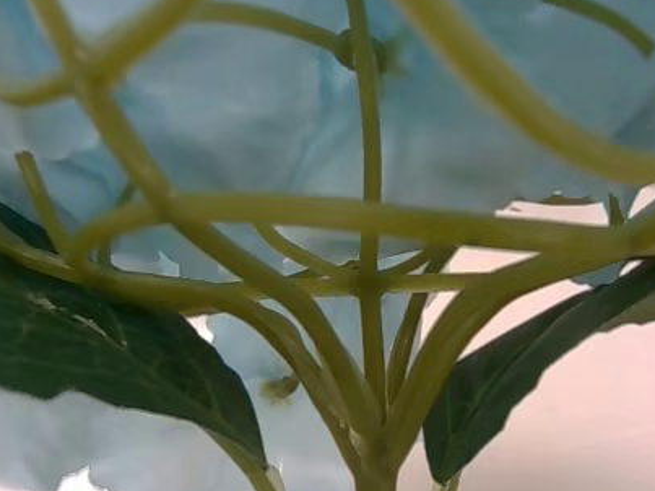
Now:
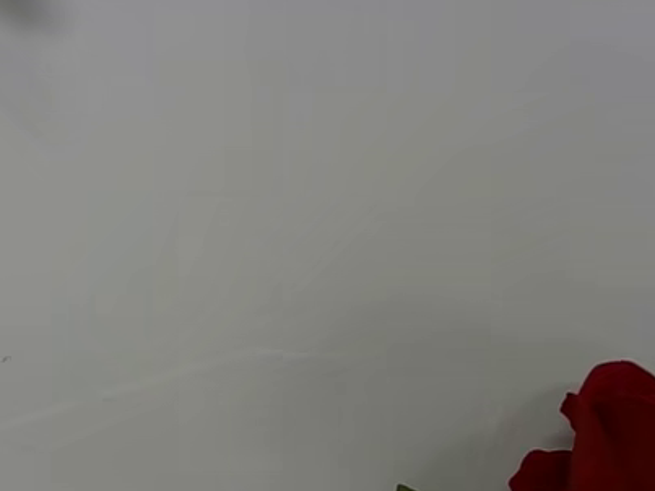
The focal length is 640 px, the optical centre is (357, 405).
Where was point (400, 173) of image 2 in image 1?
out of view
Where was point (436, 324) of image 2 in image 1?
out of view
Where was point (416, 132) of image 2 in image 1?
out of view
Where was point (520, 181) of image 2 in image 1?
out of view
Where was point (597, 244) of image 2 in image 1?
out of view
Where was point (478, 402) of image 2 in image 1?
out of view
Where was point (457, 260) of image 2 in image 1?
out of view
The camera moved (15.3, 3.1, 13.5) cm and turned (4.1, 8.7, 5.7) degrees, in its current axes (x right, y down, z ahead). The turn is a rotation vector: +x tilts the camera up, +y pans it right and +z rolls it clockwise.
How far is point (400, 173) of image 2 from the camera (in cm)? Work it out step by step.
Match in image 1: out of view, so can't triangulate
Estimated depth ≈ 20.7 cm
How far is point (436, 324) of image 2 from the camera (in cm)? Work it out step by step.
Match in image 1: out of view, so can't triangulate
Estimated depth ≈ 20.3 cm
